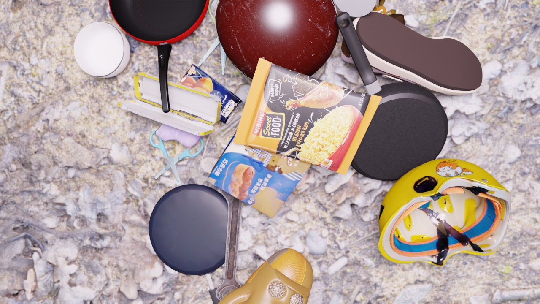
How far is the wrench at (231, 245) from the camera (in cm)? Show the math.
Edge pixels: (225, 192), (220, 300)
True size parallel to the image plane ≈ 22.9 cm
Size in pixels = sqrt((225 - 220)^2 + (300 - 192)^2) = 108 px
Focal length ≈ 390 px
Distance from the camera = focal length * true size / size in pixels = 390 * 22.9 / 108 = 82.7 cm
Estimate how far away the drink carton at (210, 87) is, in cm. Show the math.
Edge pixels: (182, 76), (233, 114)
True size parallel to the image plane ≈ 13.4 cm
Size in pixels = sqrt((233 - 182)^2 + (114 - 76)^2) = 64 px
Distance from the camera = focal length * true size / size in pixels = 390 * 13.4 / 64 = 81.7 cm
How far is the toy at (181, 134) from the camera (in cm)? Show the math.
Edge pixels: (157, 130), (197, 143)
True size parallel to the image plane ≈ 9.0 cm
Size in pixels = sqrt((197 - 157)^2 + (143 - 130)^2) = 42 px
Distance from the camera = focal length * true size / size in pixels = 390 * 9.0 / 42 = 83.6 cm
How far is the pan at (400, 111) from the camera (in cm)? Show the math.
Edge pixels: (346, 12), (363, 175)
True size parallel to the image plane ≈ 29.9 cm
Size in pixels = sqrt((363 - 346)^2 + (175 - 12)^2) = 164 px
Distance from the camera = focal length * true size / size in pixels = 390 * 29.9 / 164 = 71.1 cm
